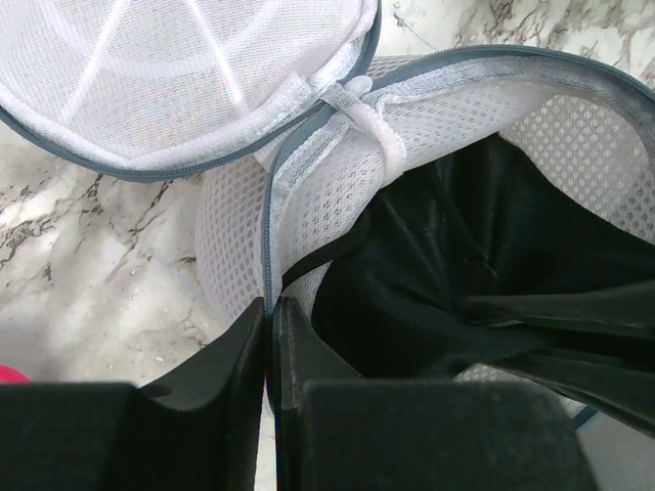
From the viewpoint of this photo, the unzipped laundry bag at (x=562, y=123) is 16.3 cm away.
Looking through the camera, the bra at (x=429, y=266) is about 15.0 cm away.
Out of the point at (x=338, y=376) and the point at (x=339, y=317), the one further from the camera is the point at (x=339, y=317).
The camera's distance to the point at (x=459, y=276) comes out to 15.4 cm.
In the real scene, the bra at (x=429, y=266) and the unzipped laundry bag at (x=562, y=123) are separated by 7.2 cm, point to point.
